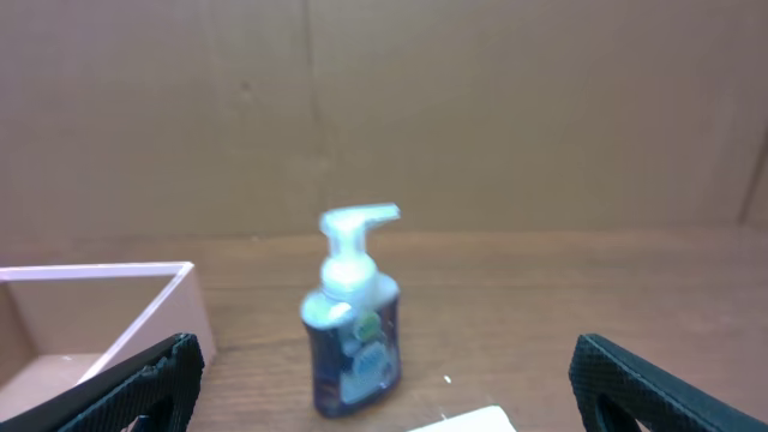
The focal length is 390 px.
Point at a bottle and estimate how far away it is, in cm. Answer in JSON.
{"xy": [351, 306], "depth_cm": 28.0}
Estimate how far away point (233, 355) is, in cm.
39.1
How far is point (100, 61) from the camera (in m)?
0.556
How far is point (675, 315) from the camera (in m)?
0.417
